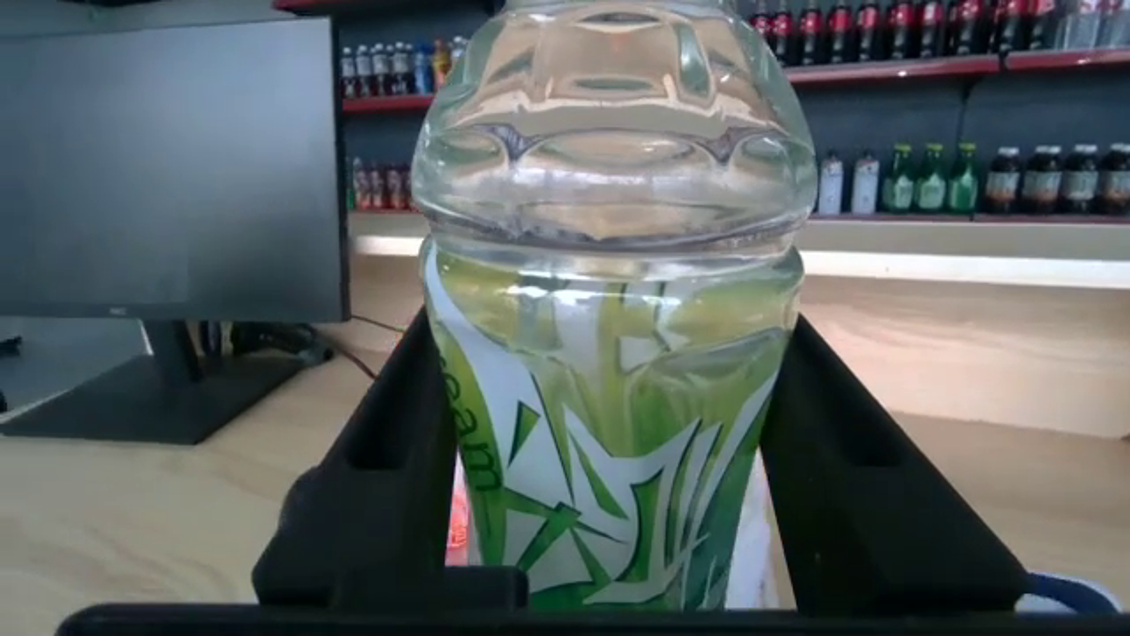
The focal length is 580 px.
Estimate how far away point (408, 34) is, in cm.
207.2
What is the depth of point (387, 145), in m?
2.104
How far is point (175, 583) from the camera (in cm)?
39.5
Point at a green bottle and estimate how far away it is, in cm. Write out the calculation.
Position in the image: (931, 179)
Edge pixels: (930, 143), (930, 211)
Size in pixels = 211 - 143 = 68 px
Real size ≈ 19.8 cm
Depth = focal length × real size / size in pixels = 580 × 19.8 / 68 = 168.9 cm
